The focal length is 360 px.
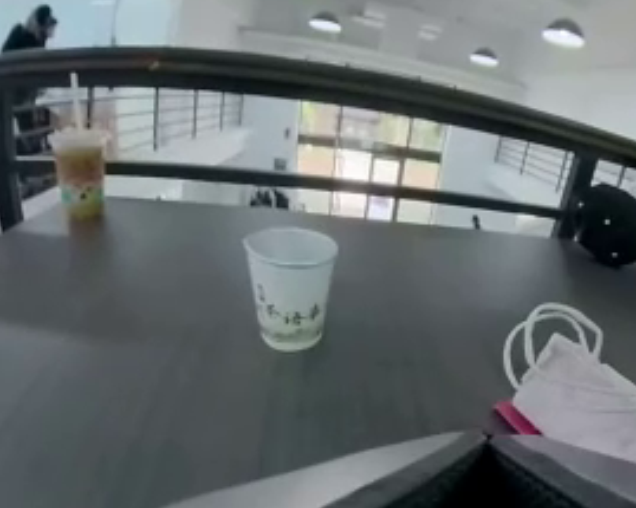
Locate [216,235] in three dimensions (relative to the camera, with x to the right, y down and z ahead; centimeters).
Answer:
(-15.1, -2.8, 57.3)

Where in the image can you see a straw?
(76,119)

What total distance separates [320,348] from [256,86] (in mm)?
578

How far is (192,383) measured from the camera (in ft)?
0.939

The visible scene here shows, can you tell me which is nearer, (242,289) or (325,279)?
(325,279)

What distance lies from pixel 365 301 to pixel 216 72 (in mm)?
561

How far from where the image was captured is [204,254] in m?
0.509

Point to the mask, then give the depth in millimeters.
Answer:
(592, 398), 178 millimeters

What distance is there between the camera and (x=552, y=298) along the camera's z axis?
41.3cm

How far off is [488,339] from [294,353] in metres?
0.190

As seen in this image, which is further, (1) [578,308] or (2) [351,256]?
(2) [351,256]

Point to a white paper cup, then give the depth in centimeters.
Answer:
(287,291), 29.5 centimeters

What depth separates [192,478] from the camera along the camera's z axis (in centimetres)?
21.0

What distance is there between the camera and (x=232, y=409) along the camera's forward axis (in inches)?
10.30

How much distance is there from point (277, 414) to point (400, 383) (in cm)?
9.8

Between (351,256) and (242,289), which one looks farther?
(351,256)

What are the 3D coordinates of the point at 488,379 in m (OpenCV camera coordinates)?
(0.139, 0.111, 0.276)

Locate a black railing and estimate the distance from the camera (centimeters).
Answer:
(315, 86), 70.6 centimeters

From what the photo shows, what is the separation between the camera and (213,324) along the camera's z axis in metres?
0.359

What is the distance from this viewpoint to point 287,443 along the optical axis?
0.234m

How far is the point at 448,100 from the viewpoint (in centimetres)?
69.3
